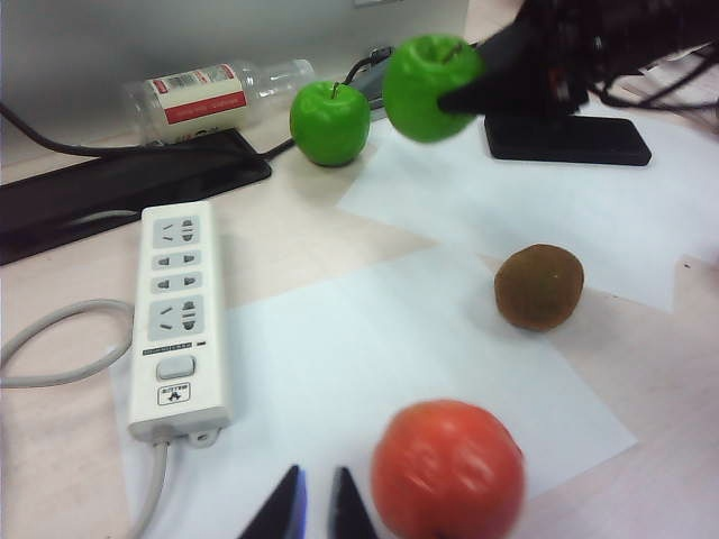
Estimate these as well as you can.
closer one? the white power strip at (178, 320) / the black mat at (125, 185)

The white power strip.

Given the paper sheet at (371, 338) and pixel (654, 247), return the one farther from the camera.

Pixel (654, 247).

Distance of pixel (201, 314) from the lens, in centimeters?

34.3 cm.

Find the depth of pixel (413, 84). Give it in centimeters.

37.6 cm.

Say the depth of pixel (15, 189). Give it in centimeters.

46.9 cm.

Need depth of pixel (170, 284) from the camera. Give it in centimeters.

36.0 cm.

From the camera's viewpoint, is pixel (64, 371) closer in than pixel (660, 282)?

Yep.

